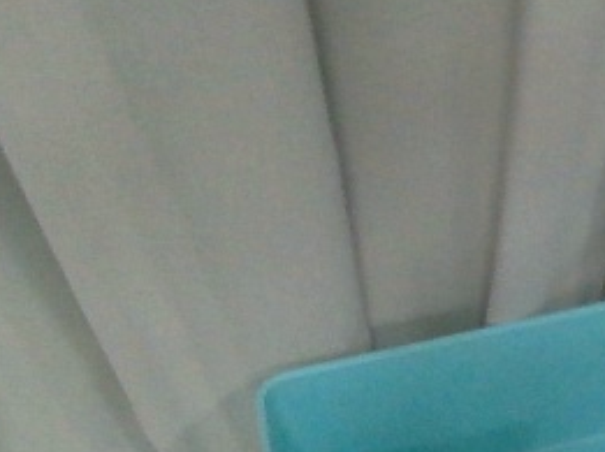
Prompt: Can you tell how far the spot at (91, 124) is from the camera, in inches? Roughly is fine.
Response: roughly 12 inches

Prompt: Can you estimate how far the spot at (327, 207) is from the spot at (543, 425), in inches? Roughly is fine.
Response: roughly 7 inches

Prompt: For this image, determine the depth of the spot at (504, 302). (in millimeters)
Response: roughly 402 millimeters

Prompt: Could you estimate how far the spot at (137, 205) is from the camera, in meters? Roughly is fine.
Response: roughly 0.33 meters

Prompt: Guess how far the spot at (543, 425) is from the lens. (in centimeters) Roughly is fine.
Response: roughly 46 centimeters

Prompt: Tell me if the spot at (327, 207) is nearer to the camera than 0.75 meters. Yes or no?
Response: yes

